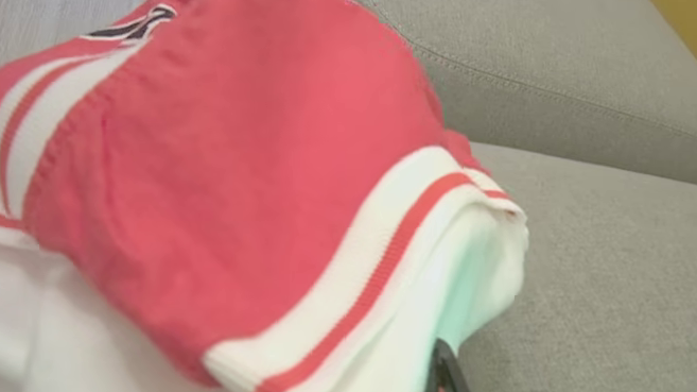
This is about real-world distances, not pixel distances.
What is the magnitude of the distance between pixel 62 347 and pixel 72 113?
0.052 m

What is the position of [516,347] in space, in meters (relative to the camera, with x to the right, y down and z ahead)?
(0.083, 0.075, 0.249)

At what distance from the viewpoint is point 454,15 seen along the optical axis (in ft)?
1.730

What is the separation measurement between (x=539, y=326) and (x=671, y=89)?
1.731 ft

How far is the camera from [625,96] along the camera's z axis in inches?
22.83

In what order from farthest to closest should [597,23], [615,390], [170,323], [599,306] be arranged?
[597,23] → [599,306] → [615,390] → [170,323]

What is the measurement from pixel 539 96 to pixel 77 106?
0.470 meters

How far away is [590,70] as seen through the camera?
57.3cm

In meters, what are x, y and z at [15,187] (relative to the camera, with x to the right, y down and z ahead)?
(-0.074, -0.001, 0.128)

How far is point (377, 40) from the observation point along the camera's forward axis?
0.532ft

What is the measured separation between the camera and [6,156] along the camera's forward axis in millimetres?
131

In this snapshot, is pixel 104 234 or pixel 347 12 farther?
pixel 347 12

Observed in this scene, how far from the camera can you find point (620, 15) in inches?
28.25

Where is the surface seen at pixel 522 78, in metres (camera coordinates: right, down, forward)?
(0.168, -0.112, 0.513)

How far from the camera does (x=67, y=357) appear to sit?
10.8cm

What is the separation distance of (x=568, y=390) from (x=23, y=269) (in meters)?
0.227

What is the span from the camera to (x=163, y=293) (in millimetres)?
101

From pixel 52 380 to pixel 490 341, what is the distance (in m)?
0.191

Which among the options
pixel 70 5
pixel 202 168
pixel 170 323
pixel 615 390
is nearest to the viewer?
pixel 170 323

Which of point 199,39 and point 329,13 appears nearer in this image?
point 199,39

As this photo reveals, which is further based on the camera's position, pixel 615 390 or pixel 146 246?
pixel 615 390

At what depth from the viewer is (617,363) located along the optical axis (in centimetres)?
26.4
